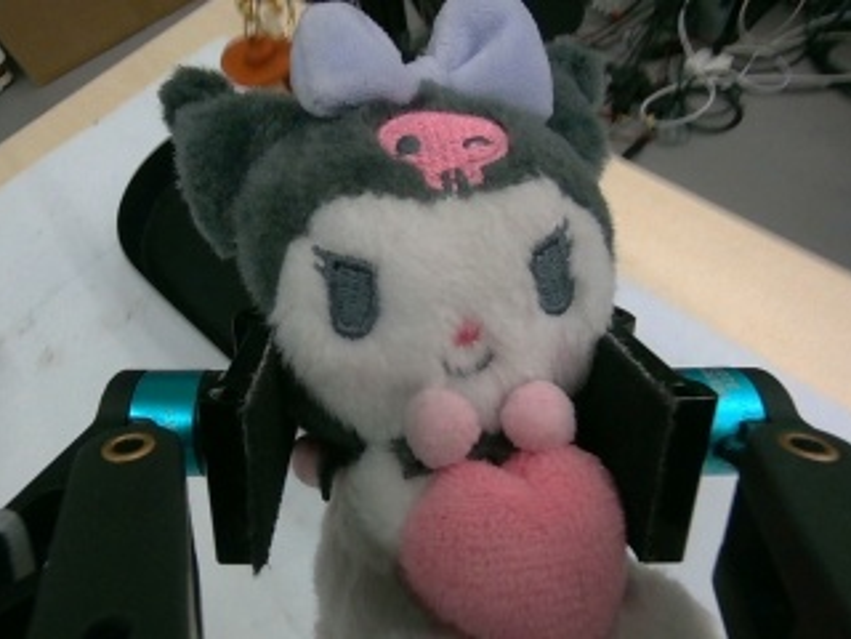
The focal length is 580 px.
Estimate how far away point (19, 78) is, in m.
1.694
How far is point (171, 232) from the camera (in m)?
0.392
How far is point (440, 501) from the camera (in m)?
0.073
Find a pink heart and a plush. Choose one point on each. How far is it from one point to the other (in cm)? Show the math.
Pink heart: pixel (514, 533), depth ≈ 6.9 cm
Plush: pixel (392, 193), depth ≈ 7.8 cm
Offset in the image plane ≈ 4.5 cm
Depth offset = 7.8 − 6.9 = 0.9 cm
Distance = √(offset in the image plane² + depth offset²) = √(4.5² + 0.9²) = 4.6 cm
